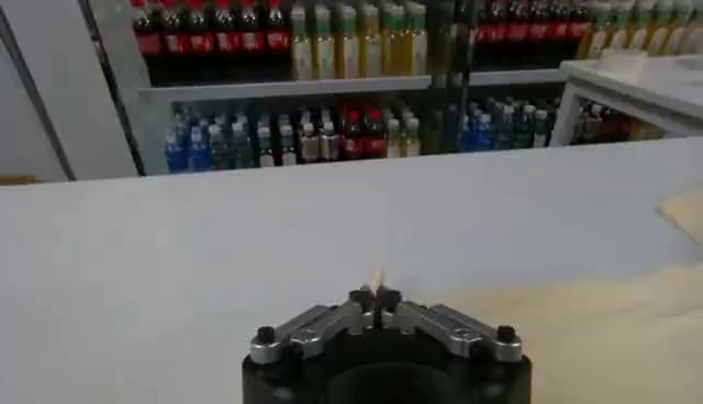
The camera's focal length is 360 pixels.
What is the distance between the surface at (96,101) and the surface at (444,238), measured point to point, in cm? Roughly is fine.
About 185cm, straight-line.
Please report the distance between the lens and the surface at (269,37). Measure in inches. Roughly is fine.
42in or so.
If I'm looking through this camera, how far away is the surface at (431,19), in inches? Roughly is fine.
About 44in.
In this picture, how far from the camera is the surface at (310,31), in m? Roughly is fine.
1.09m from the camera.
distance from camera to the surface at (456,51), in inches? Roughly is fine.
Somewhere near 41in.
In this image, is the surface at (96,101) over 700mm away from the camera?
yes
